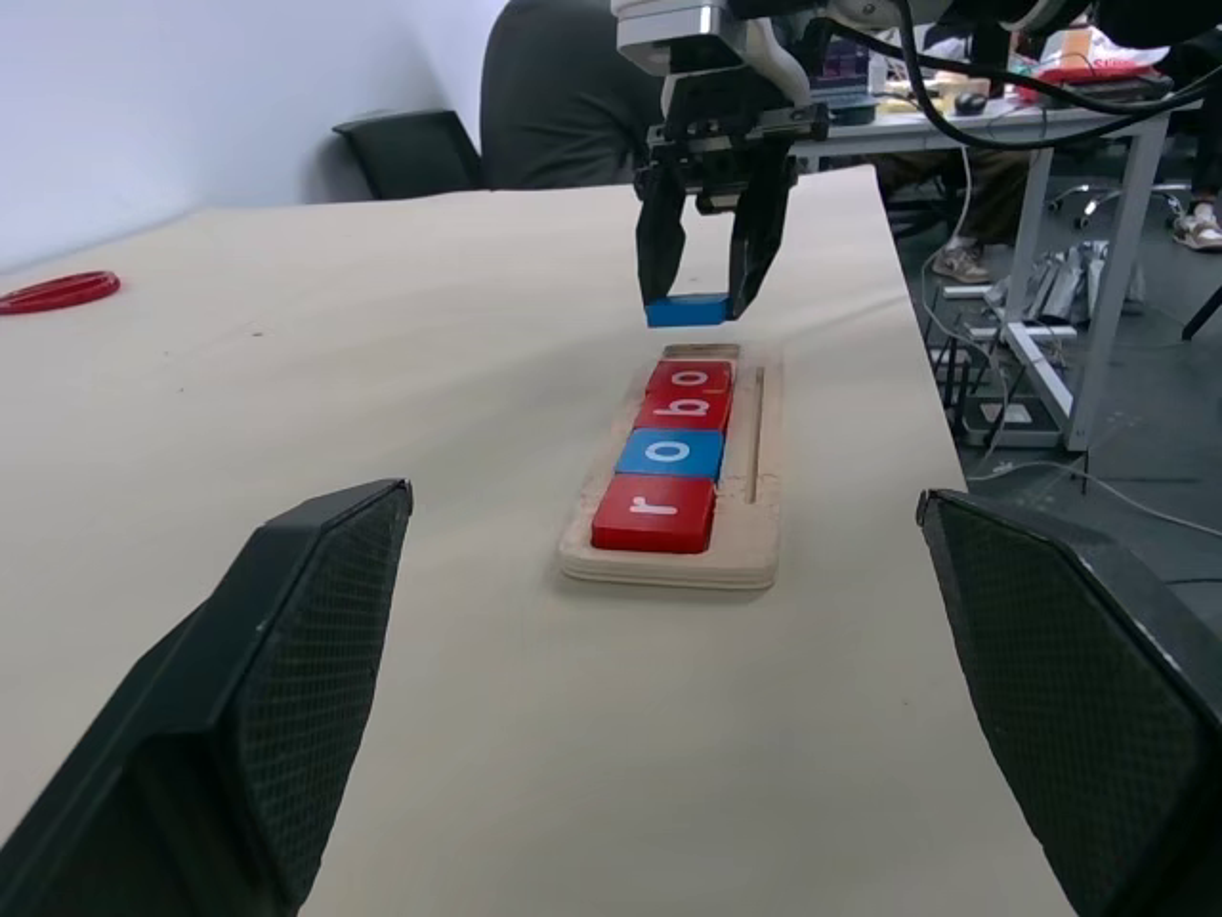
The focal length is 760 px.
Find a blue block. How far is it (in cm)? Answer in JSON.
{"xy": [680, 453], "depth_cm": 24.0}
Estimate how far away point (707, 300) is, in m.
0.338
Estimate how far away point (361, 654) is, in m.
0.083
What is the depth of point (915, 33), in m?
0.331
